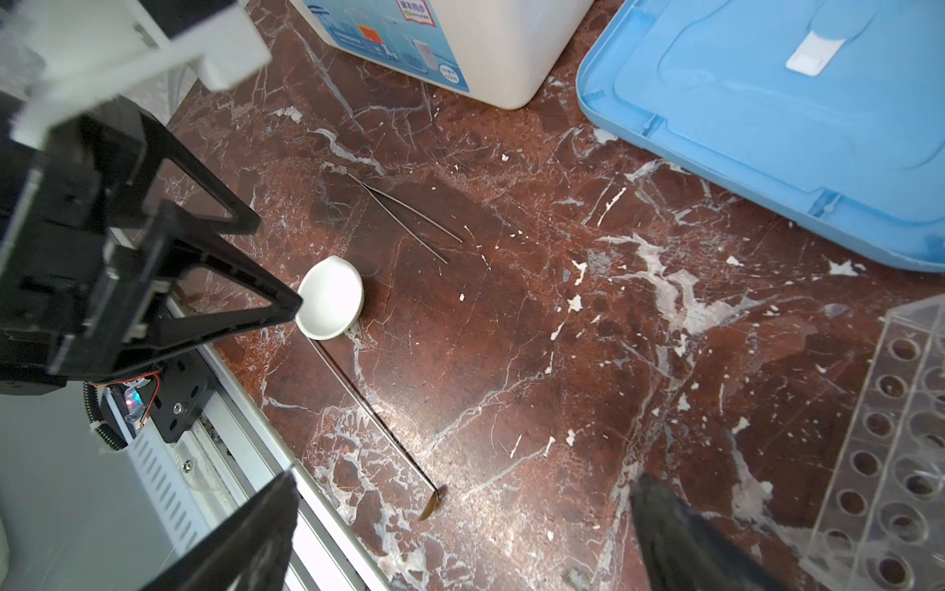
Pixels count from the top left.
<question>If someone wants the gripper to back off from the blue rectangular lid @ column 789, row 97, which way, right or left, should they move it in the camera's view?
Options: right | left</question>
<answer>left</answer>
<question>If the blue rectangular lid @ column 789, row 97 were pushed farther away from the gripper in the camera view, which side of the gripper would it end up on, right or left?
Options: right | left</question>
<answer>right</answer>
